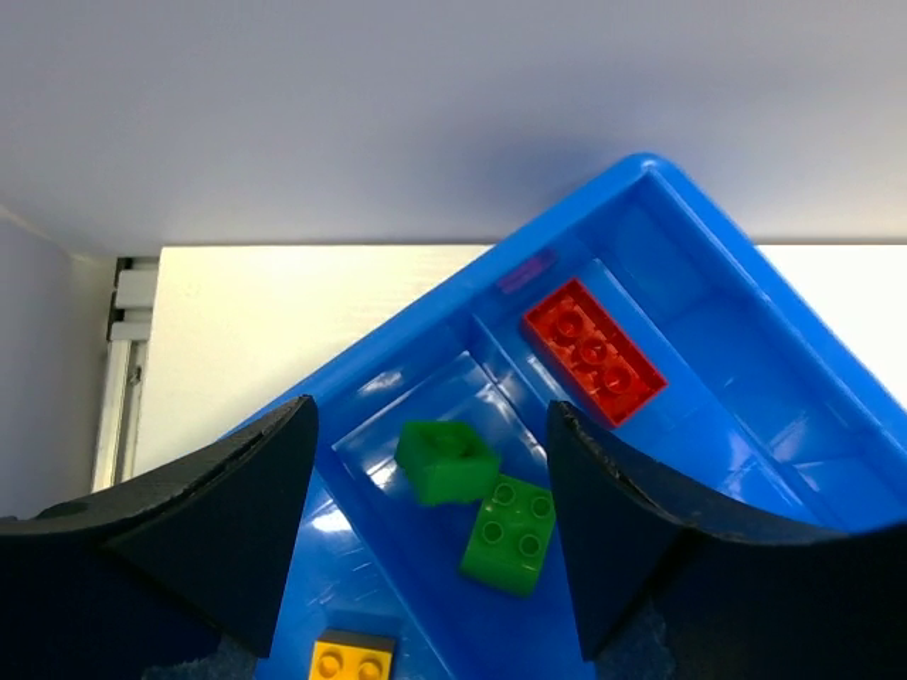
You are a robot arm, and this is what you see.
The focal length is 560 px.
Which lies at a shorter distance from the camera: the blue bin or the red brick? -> That would be the blue bin.
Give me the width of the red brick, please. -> Approximately 1.3 inches.
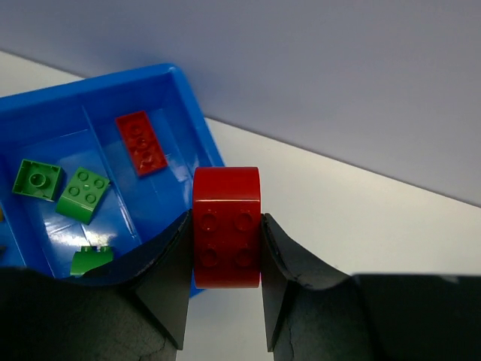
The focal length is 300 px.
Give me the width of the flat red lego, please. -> Approximately 1.3 inches.
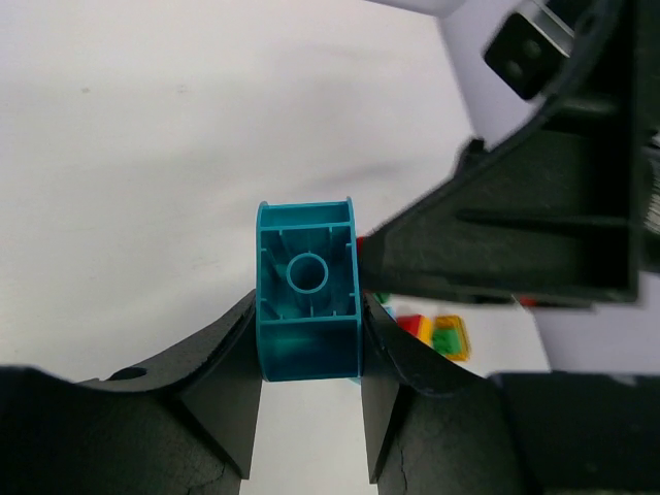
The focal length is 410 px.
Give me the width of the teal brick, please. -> Approximately 1.2 inches.
